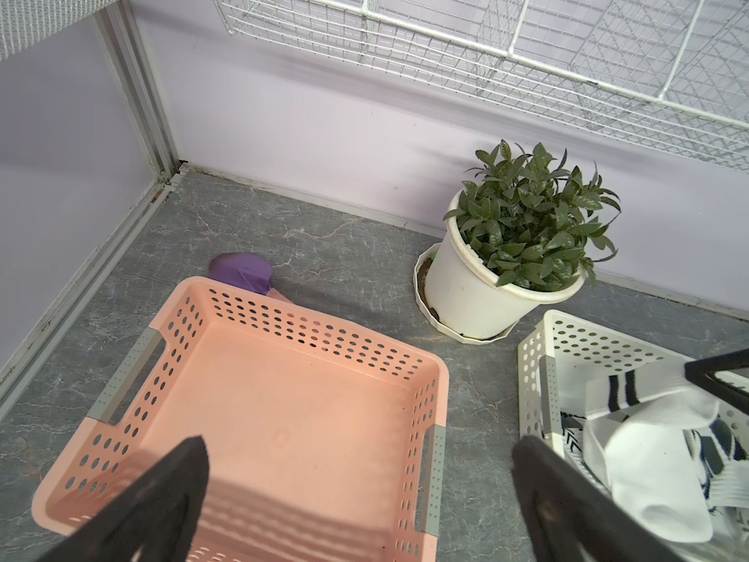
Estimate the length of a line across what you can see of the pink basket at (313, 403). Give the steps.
Physical size ≈ 29.9 cm
Edges: (99, 398), (441, 473)
Size in pixels = sqrt((441 - 99)^2 + (473 - 398)^2) = 350 px
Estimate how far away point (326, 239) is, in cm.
50.8
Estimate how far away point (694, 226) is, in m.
0.49
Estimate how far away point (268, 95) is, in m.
0.46
